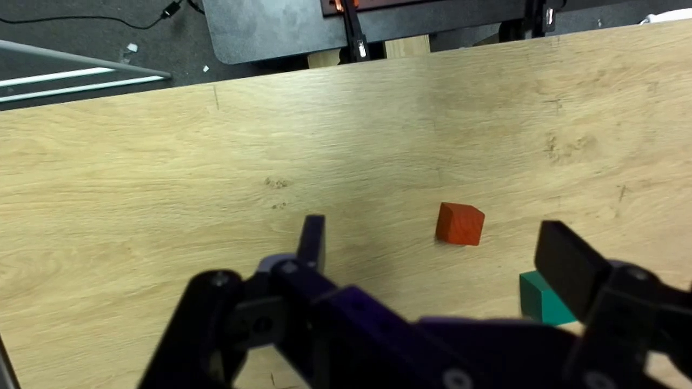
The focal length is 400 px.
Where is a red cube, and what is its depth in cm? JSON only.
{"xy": [461, 223], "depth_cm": 45.8}
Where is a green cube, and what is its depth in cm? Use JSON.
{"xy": [543, 300], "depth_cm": 47.8}
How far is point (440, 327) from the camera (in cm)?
9.8
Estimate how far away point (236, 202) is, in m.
0.447
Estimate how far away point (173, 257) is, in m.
0.452
